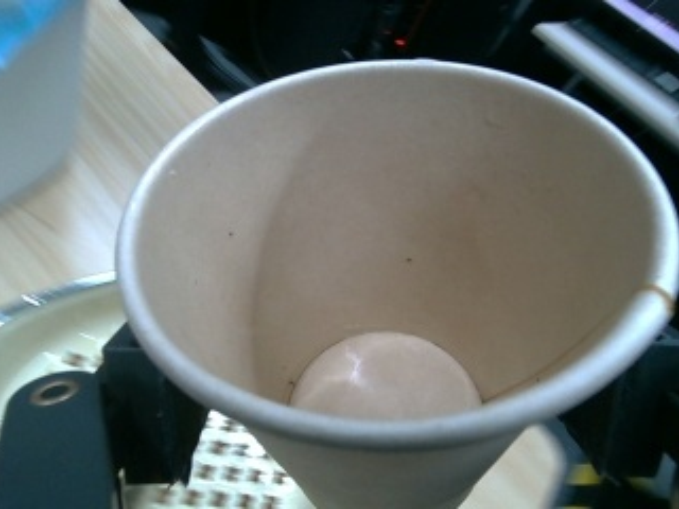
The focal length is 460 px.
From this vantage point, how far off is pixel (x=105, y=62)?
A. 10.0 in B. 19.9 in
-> B. 19.9 in
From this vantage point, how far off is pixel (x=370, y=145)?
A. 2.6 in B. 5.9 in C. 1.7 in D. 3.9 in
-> D. 3.9 in
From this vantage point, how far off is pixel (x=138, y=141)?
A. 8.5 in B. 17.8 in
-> B. 17.8 in
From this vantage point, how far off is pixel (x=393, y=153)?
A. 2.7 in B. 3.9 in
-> B. 3.9 in
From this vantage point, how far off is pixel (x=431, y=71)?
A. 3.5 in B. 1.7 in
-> A. 3.5 in
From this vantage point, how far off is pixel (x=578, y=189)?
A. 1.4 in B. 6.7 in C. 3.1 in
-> C. 3.1 in
